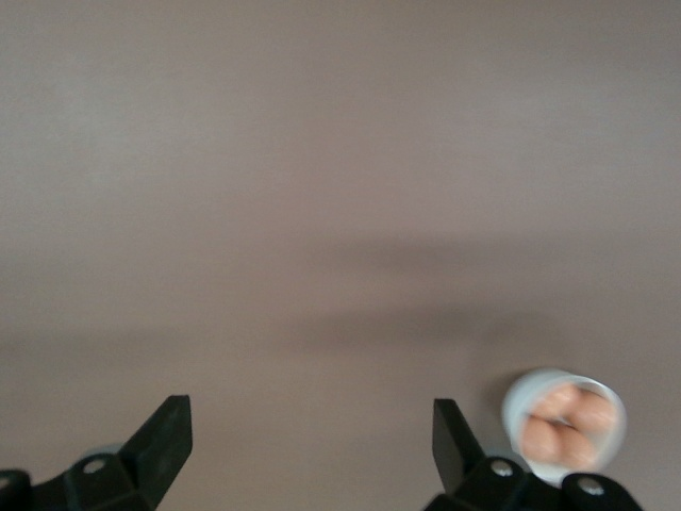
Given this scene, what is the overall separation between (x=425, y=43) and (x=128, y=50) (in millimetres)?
263

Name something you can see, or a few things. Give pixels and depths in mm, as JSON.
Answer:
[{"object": "round white bowl", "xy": [511, 409], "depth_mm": 444}]

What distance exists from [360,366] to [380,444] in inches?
3.75

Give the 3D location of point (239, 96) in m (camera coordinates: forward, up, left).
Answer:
(0.368, 0.144, 0.093)

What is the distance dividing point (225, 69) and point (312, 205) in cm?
14.3

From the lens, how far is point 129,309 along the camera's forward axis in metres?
0.390

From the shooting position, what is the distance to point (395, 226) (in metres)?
0.407

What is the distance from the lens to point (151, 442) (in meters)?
0.118

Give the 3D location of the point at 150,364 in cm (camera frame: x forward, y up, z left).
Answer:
(40.2, -10.5, 18.9)

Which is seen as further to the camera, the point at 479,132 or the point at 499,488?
the point at 479,132

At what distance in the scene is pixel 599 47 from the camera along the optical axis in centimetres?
40.1

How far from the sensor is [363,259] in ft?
1.343

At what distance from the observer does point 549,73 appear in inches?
15.71

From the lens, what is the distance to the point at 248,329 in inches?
16.05

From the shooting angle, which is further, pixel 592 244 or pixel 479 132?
pixel 592 244

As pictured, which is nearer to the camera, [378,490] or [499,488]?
[499,488]

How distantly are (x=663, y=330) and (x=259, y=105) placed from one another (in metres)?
0.504

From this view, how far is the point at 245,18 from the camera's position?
1.173ft
